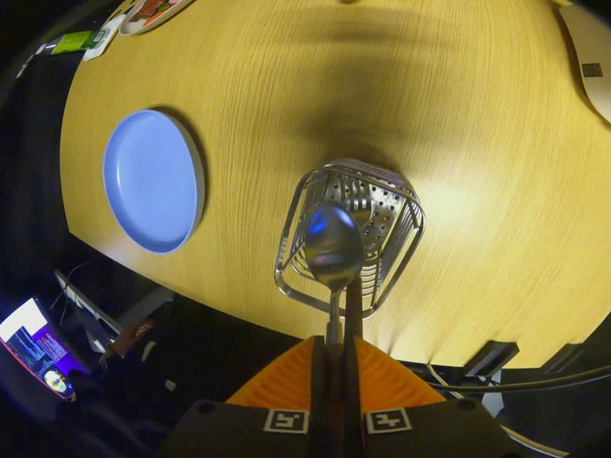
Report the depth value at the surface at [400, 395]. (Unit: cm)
Somewhere near 7.4 cm.
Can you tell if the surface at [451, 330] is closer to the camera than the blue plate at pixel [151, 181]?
Yes.
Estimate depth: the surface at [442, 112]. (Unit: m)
0.183 m or so.
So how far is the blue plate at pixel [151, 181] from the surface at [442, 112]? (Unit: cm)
About 36.0 cm apart.
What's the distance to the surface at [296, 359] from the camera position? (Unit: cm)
About 11.0 cm.
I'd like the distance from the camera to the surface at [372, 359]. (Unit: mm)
I'd say 105 mm.
